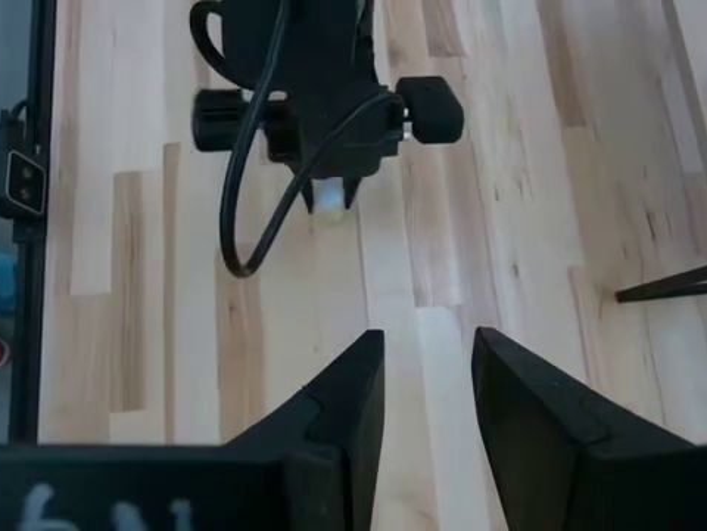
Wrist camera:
- From the camera, how far is the surface at (685, 47)?
- 34.8cm
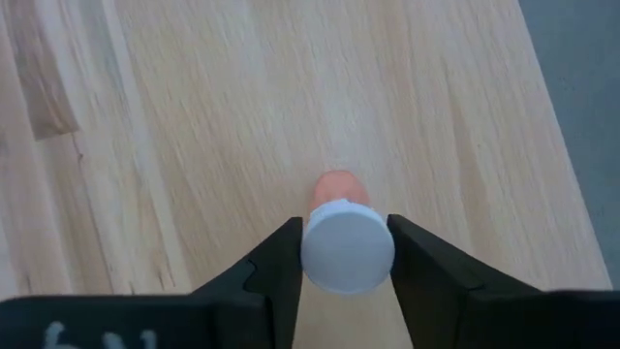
- From the camera, how far is the surface at (200, 196)?
- 14.6cm
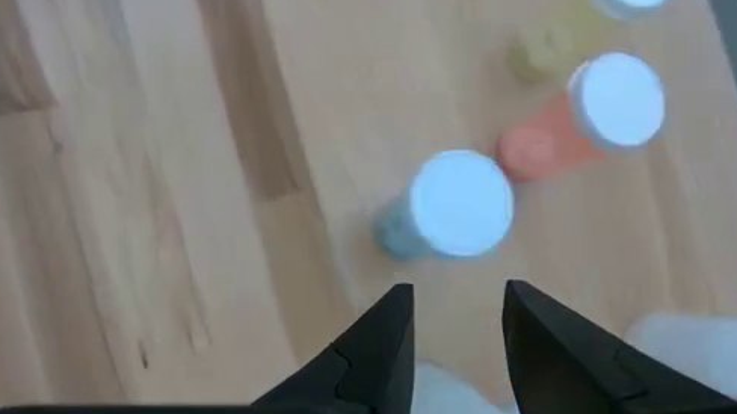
- From the camera, how far is the surface at (481, 342)?
- 17.2cm
